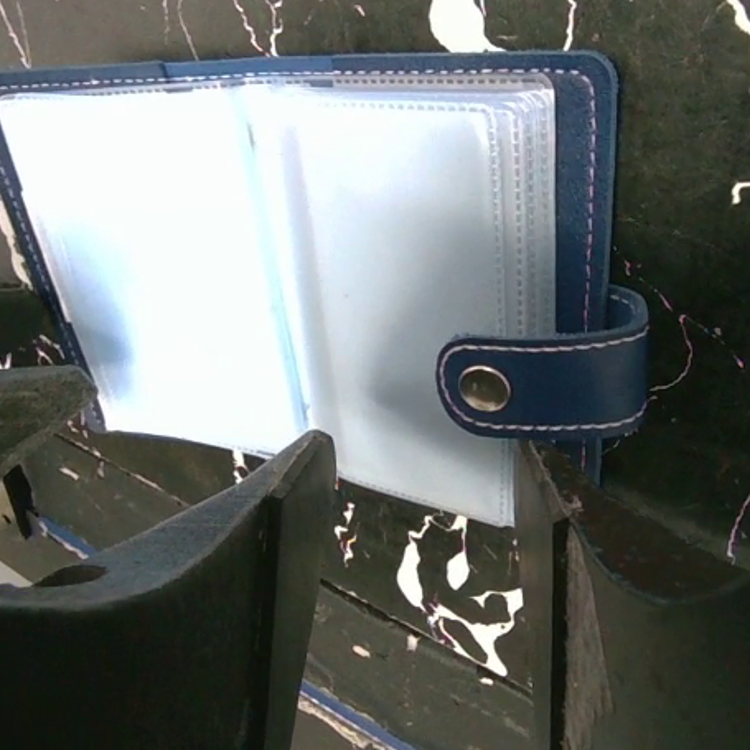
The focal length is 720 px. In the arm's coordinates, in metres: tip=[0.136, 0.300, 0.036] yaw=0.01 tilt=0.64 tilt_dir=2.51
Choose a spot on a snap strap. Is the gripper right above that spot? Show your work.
Snap strap: at (546, 384)
Going straight down, the gripper lands at: (452, 414)
Offset right in the picture ≈ 0.027 m
Offset up in the picture ≈ 0.023 m
Picture right, in the arm's axes = (cos(yaw), sin(yaw)) = (cos(0.01), sin(0.01)) = (1.000, 0.010)
Picture up, in the arm's axes = (-sin(yaw), cos(yaw)) = (-0.010, 1.000)
Move = offset right × picture right + offset up × picture up = 0.027 × (1.000, 0.010) + 0.023 × (-0.010, 1.000) = (0.027, 0.023) m
New position = tip + move = (0.136, 0.300) + (0.027, 0.023) = (0.163, 0.323) m
Length of the move = √(0.027² + 0.023²) = 0.035 m
Lined up (within 0.02 m)? 0.035 ≥ 0.02, so no
